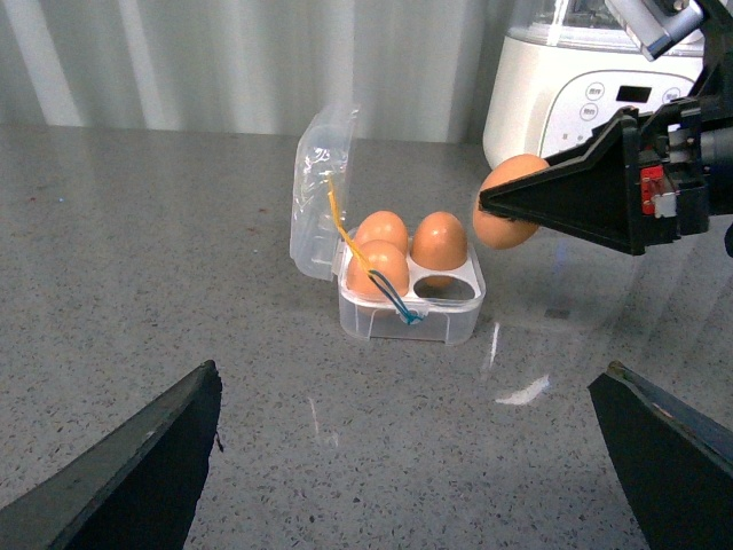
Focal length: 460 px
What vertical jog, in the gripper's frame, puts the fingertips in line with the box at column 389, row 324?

Down 10.5cm

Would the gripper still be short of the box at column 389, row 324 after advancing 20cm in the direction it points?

No

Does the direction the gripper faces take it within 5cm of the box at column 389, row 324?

No

